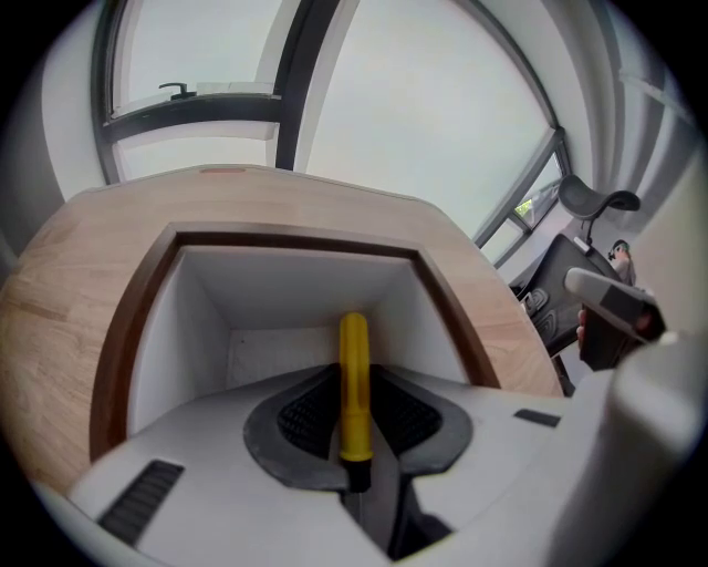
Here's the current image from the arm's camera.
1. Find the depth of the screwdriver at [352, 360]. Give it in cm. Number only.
10.6
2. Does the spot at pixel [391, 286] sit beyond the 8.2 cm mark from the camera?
Yes.
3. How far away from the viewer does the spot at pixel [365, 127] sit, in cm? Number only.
58.4
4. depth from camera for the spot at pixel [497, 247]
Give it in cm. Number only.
152.8
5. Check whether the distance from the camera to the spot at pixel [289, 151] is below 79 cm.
Yes.
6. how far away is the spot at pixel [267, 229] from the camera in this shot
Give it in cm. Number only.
6.1
